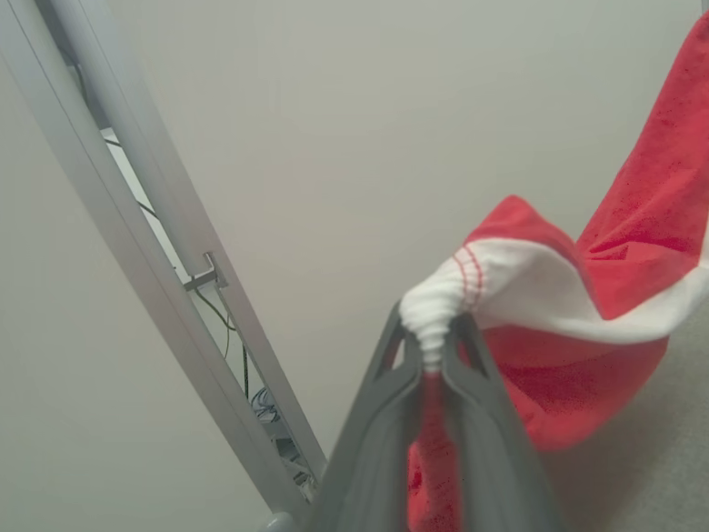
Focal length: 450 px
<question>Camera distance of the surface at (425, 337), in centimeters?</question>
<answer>8.6 centimeters</answer>
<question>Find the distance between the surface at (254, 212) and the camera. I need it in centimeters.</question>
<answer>44.7 centimeters</answer>
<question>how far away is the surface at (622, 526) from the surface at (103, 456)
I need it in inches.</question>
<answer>15.4 inches</answer>
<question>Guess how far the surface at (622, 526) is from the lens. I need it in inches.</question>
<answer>7.3 inches</answer>
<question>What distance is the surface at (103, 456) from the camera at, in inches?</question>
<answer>15.6 inches</answer>
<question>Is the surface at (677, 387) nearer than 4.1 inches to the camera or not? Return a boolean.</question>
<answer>false</answer>
